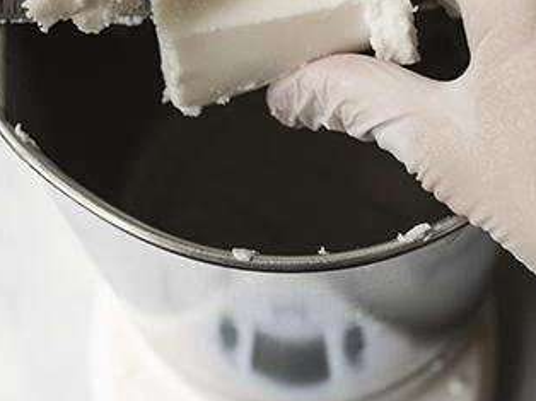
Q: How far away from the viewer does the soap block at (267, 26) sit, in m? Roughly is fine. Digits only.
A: 0.36
